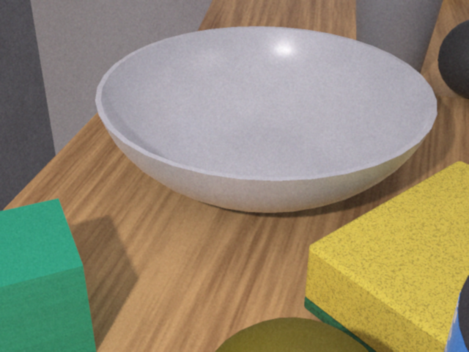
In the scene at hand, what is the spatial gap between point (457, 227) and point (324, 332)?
0.387ft

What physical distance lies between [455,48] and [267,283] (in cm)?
23.7

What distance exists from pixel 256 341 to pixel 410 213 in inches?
5.14

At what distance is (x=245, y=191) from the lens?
0.31 metres

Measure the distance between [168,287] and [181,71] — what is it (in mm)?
176

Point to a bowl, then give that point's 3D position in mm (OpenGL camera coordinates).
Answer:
(265, 116), at (21, 40, -446)

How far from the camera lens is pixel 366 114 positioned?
420 millimetres

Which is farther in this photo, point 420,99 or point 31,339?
point 420,99

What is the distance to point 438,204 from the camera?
310 mm

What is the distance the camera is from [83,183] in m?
0.39

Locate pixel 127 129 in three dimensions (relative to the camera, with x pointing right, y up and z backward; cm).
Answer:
(-6.2, 2.7, -38.5)

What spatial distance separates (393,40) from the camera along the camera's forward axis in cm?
46.9

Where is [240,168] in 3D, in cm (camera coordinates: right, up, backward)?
(0.4, 0.5, -39.4)

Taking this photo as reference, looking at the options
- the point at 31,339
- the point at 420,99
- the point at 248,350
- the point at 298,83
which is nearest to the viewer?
the point at 248,350

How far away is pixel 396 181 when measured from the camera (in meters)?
0.39

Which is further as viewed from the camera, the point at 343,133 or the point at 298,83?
the point at 298,83

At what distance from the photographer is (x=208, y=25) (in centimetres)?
60.1

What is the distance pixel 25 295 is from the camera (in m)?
0.25
